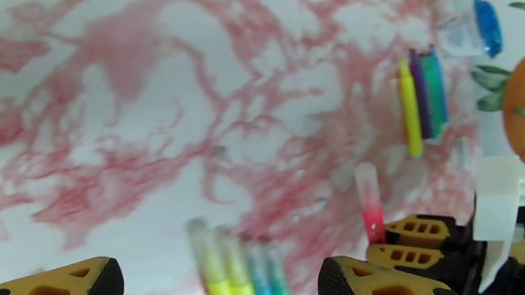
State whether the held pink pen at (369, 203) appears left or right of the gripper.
Right
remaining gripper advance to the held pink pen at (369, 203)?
10.9 cm
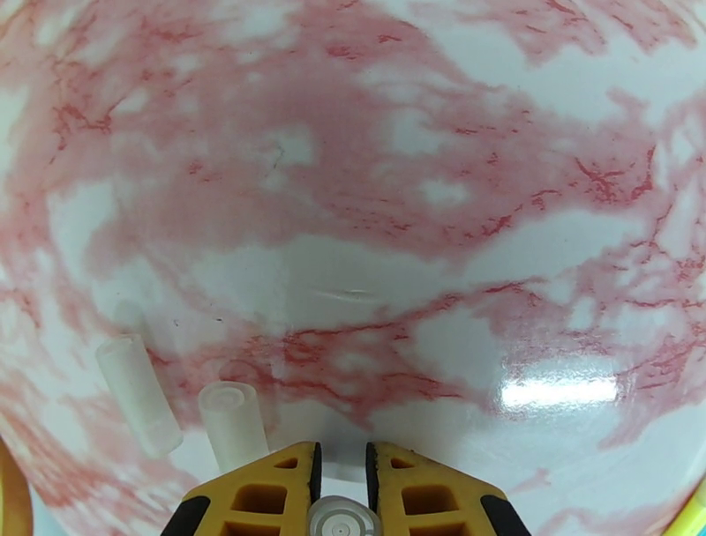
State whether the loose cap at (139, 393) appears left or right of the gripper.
Left
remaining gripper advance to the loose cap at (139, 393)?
0.6 cm
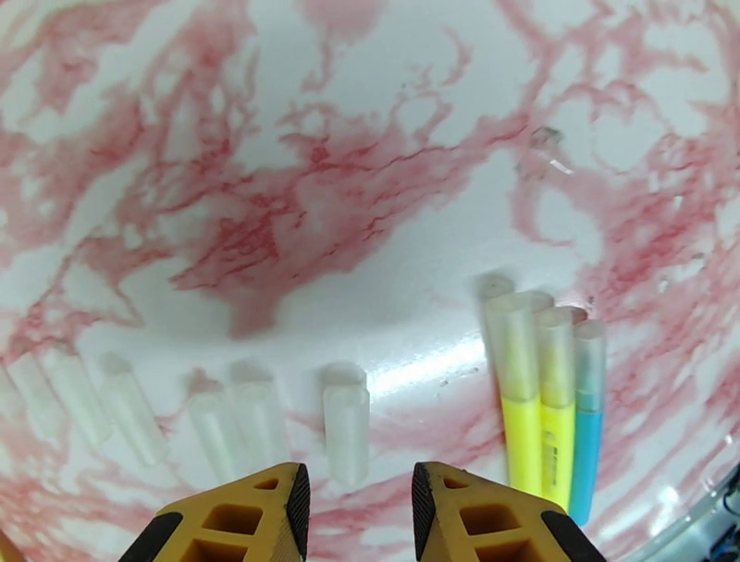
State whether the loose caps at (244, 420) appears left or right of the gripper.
Left
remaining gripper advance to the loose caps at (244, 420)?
3.8 cm
